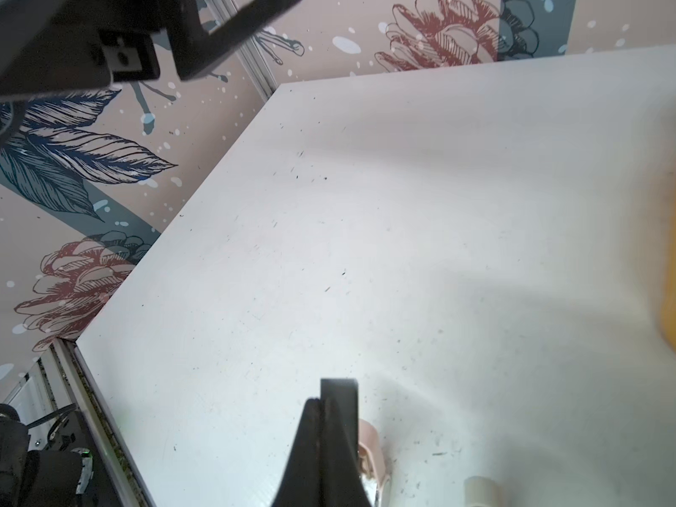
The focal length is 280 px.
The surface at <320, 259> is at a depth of 15 inches.
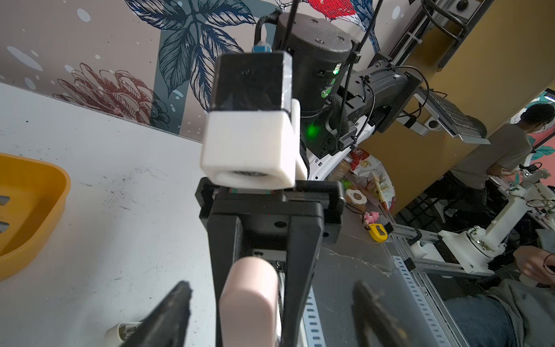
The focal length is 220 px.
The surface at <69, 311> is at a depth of 12 inches.
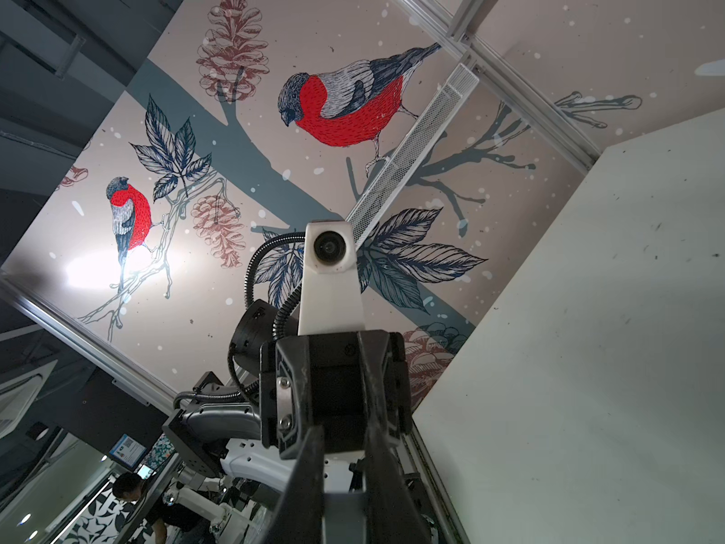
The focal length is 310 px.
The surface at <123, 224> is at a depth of 26 inches.
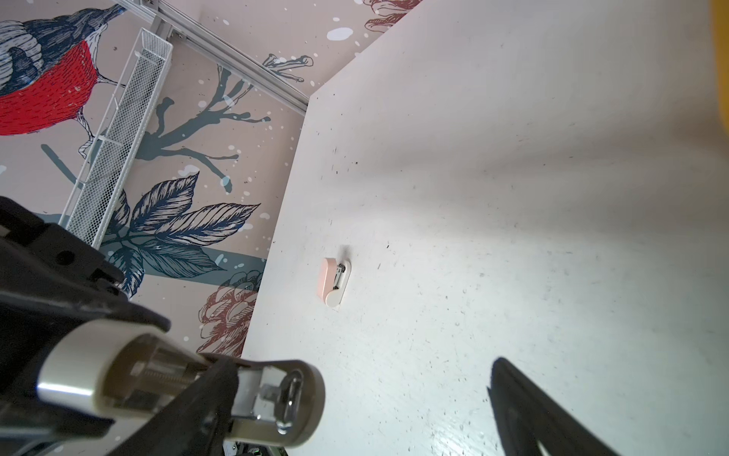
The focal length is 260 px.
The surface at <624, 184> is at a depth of 7 inches.
